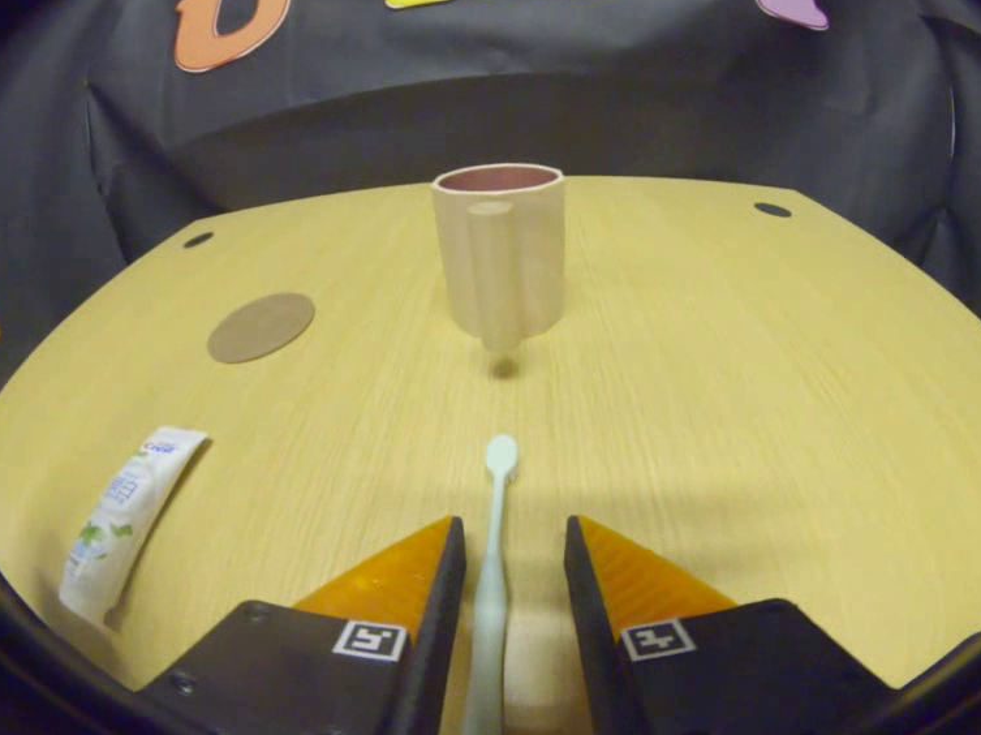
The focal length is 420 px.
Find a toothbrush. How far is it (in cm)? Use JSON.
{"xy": [487, 648], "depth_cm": 10.2}
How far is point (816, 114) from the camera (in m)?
0.43
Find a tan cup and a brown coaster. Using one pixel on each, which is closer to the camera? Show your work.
Tan cup: pixel (499, 202), depth ~ 18.4 cm
Brown coaster: pixel (267, 322), depth ~ 27.2 cm
Depths: 18.4 < 27.2
Closer: tan cup
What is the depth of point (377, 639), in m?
0.07
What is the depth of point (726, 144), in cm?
50.5
